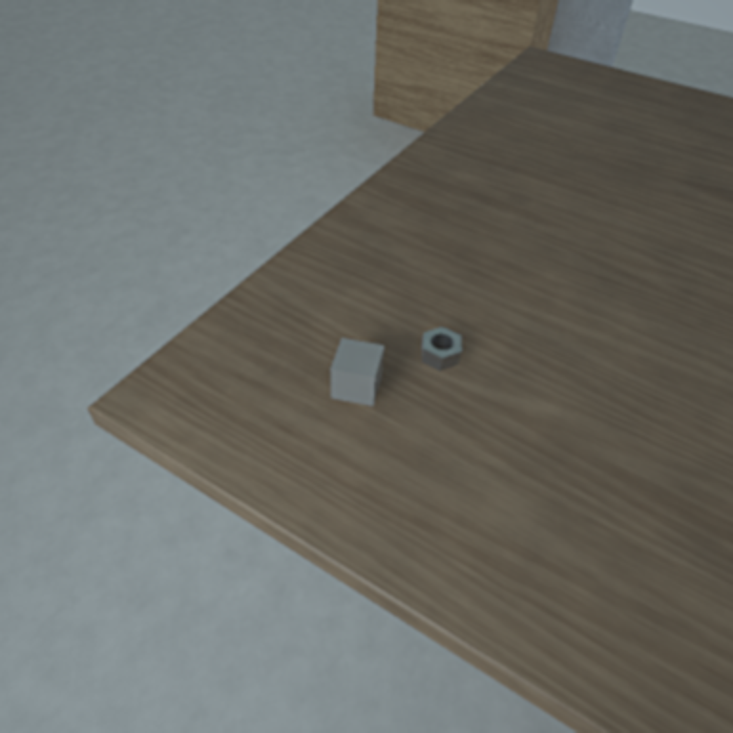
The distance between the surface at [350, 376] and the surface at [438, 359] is 0.101 metres.
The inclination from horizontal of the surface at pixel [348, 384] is 90°.
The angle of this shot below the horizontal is 48°.
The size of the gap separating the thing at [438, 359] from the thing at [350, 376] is 0.045 metres.
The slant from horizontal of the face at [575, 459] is 0°.
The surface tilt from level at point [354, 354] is 0°.
